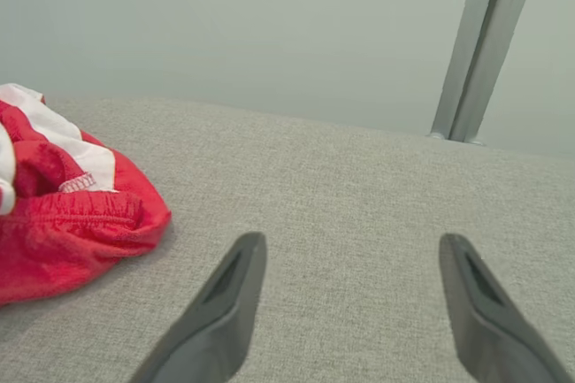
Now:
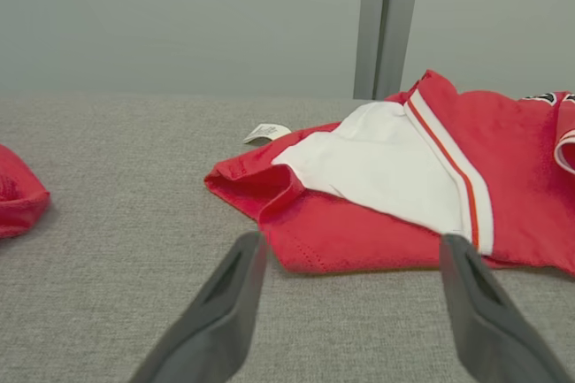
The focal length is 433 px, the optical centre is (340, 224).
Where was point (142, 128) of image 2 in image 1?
[252, 153]
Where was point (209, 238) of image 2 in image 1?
[320, 281]
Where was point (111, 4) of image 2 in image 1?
[216, 14]
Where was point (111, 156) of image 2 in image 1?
[226, 180]
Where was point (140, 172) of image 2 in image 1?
[253, 201]
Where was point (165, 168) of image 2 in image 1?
[276, 200]
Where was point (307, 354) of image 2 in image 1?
out of view
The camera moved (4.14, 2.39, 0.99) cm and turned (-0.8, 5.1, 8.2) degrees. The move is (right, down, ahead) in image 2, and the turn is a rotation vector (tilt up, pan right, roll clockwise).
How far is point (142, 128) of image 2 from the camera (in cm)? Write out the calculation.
Match in image 1: (252, 153)
Lens distortion: small
Without the rotation = (252, 153) rotated by (0.8, -5.1, -8.2) degrees = (201, 161)
Disparity in x = 201 - 142 = 59 px
Pixels from centre = 201 - 340 = -139 px
Depth = (focal length * move right - pixels from centre * move ahead) / disparity = (433 * 4.14 - (-139) * 0.99) / 59 = (1792.62 - (-137.61)) / 59 = 1930.23 / 59 = 32.7 cm
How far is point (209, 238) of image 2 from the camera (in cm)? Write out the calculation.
Match in image 1: (320, 281)
Lens distortion: small
Without the rotation = (320, 281) rotated by (0.8, -5.1, -8.2) degrees = (289, 280)
Disparity in x = 289 - 209 = 80 px
Pixels from centre = 289 - 340 = -51 px
Depth = (focal length * move right - pixels from centre * move ahead) / disparity = (433 * 4.14 - (-51) * 0.99) / 80 = (1792.62 - (-50.49)) / 80 = 1843.11 / 80 = 23.0 cm
